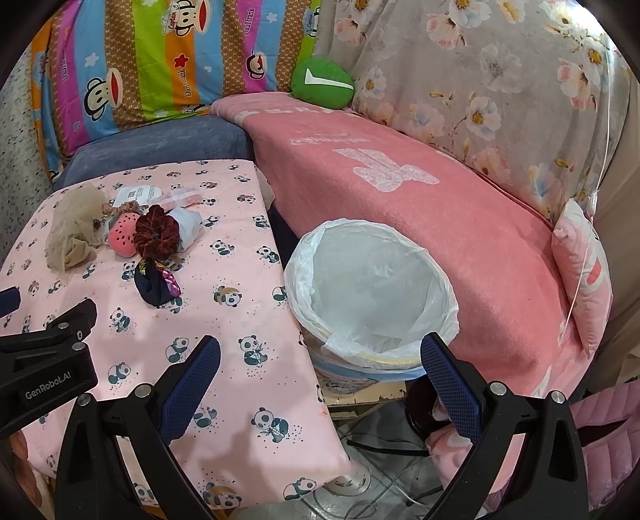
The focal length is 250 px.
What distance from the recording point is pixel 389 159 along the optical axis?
64.7 centimetres

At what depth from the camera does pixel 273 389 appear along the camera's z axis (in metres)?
0.222

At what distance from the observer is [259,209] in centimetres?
43.2

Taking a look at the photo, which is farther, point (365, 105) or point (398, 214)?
point (365, 105)

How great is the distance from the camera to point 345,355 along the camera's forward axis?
9.69 inches

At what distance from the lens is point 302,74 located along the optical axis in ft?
3.379

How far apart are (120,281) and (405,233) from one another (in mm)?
469

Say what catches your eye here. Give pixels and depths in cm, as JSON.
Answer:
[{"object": "green cushion", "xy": [322, 82], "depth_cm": 104.6}]

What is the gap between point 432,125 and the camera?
87.9cm

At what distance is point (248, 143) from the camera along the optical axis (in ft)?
2.676

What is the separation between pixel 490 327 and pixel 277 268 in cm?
35.1

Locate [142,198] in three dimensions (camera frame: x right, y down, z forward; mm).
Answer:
(-343, -135, 369)

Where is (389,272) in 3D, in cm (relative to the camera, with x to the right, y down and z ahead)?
(12.8, 0.6, 45.9)

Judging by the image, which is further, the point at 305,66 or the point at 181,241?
the point at 305,66

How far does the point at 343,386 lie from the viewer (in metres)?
0.398

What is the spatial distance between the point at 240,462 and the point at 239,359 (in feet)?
0.359

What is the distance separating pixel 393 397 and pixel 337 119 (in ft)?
3.329

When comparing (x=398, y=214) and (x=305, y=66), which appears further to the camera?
(x=305, y=66)
